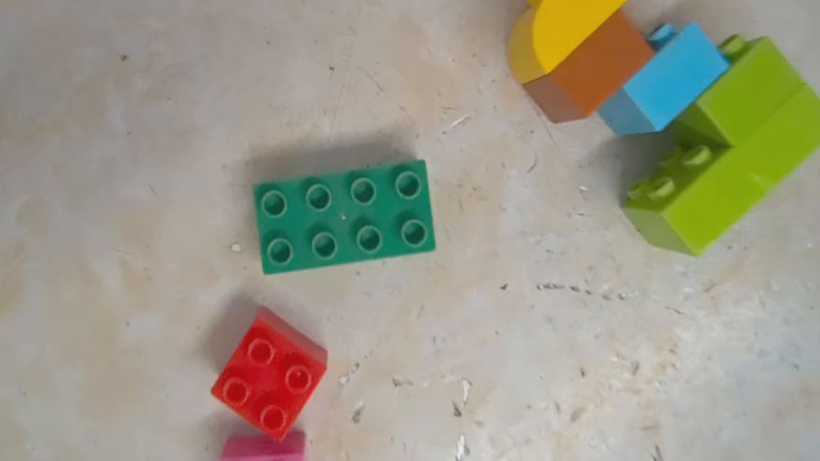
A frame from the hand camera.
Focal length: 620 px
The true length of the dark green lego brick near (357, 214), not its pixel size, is six centimetres.
